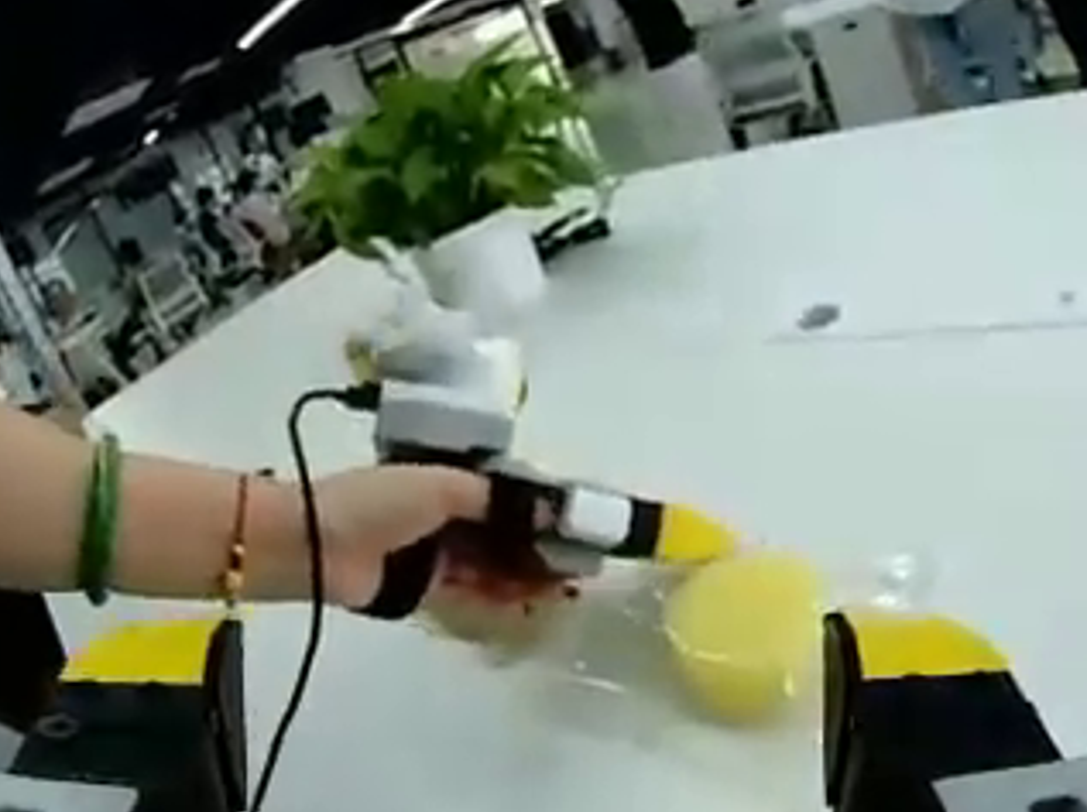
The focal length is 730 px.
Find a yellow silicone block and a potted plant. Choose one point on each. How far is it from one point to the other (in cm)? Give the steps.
Yellow silicone block: pixel (745, 611), depth ≈ 29.5 cm
Potted plant: pixel (433, 179), depth ≈ 78.2 cm
Offset across the image ≈ 34.4 cm
Depth offset = 78.2 - 29.5 = 48.7 cm
Total distance = sqrt(offset across the image^2 + depth offset^2) = sqrt(34.4^2 + 48.7^2) = 59.6 cm
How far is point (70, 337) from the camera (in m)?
4.75
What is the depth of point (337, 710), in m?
0.38
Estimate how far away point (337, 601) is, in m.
0.30
